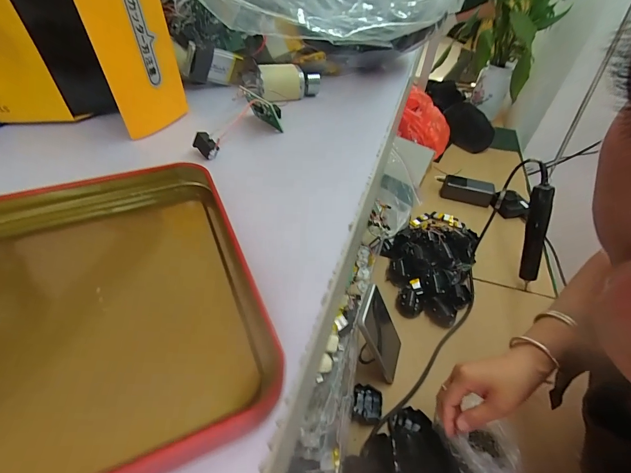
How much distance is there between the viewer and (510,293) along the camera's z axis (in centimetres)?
70.9

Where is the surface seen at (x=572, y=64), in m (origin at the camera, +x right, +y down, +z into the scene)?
(0.720, -0.482, 0.903)

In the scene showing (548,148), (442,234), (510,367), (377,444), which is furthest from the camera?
(548,148)

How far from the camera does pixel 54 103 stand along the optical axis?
151 millimetres

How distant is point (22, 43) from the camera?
0.133m

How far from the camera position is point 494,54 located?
3.751ft

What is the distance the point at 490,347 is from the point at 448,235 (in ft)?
0.859

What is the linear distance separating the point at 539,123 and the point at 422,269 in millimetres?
724

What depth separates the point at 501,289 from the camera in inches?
28.16

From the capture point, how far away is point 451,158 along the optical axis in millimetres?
1127

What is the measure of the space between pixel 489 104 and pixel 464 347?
38.83 inches

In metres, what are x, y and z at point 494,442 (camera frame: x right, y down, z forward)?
(0.264, 0.303, 0.474)

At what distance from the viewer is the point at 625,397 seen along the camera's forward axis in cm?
25.6

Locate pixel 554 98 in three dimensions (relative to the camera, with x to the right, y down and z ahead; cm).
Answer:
(71.2, -41.1, 96.2)

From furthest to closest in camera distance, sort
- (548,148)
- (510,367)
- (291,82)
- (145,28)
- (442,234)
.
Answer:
(548,148) > (442,234) > (510,367) > (291,82) > (145,28)

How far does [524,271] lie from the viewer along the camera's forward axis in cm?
67.0

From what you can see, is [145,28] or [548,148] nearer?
[145,28]

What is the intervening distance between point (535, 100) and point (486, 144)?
0.182 meters

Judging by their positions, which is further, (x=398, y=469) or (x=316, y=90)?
(x=398, y=469)

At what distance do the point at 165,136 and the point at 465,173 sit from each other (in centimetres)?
114.8

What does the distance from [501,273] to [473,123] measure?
577 millimetres

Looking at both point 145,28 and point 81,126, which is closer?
point 145,28

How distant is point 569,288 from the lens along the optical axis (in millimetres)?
413
